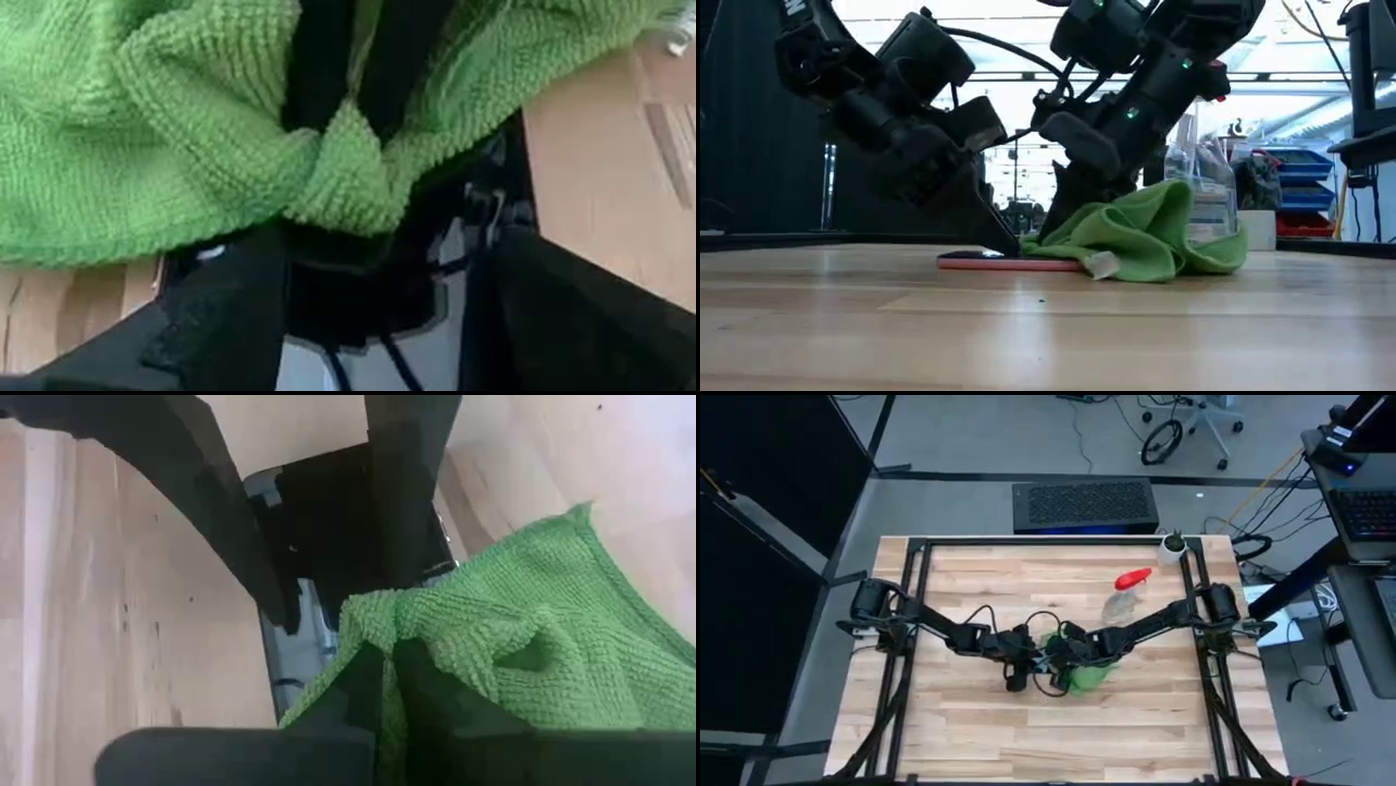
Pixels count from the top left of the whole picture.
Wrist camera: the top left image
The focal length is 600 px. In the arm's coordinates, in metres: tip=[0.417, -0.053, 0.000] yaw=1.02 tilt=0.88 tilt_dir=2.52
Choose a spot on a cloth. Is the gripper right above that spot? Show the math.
Cloth: pixel (336, 173)
Going straight down, the gripper lands at: (388, 269)
Offset right in the image ≈ -0.011 m
Offset up in the image ≈ 0.013 m
Image right, in the arm's axes = (cos(yaw), sin(yaw)) = (cos(1.02), sin(1.02)) = (0.523, 0.852)
Image up, in the arm's axes = (-sin(yaw), cos(yaw)) = (-0.852, 0.523)
Move = offset right * image right + offset up * image up = -0.011 * (0.523, 0.852) + 0.013 * (-0.852, 0.523) = (-0.017, -0.003) m
Goal = tip + move = (0.417, -0.053) + (-0.017, -0.003) = (0.400, -0.056) m
Length of the move = sqrt((-0.017)^2 + (-0.003)^2) = 0.017 m
Lined up (within 0.02 m)? 0.017 < 0.02, so yes
